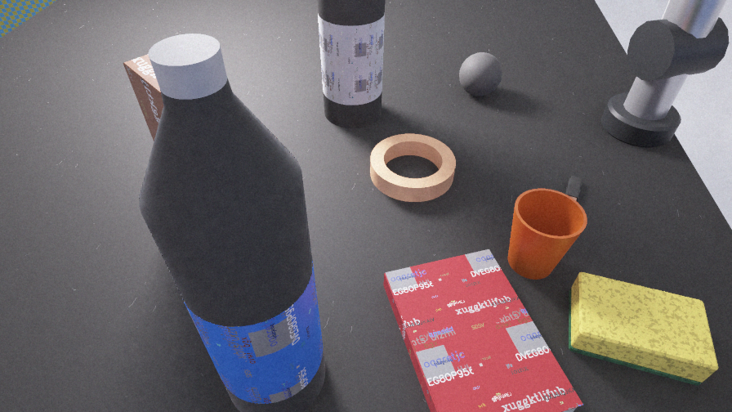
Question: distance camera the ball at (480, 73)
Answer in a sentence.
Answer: In this image, the depth of the ball at (480, 73) is roughly 70.6 cm.

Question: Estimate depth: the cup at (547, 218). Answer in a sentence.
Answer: The distance from the camera to the cup at (547, 218) is 49.9 cm.

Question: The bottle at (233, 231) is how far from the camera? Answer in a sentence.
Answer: The bottle at (233, 231) has a depth from the camera of 22.7 cm.

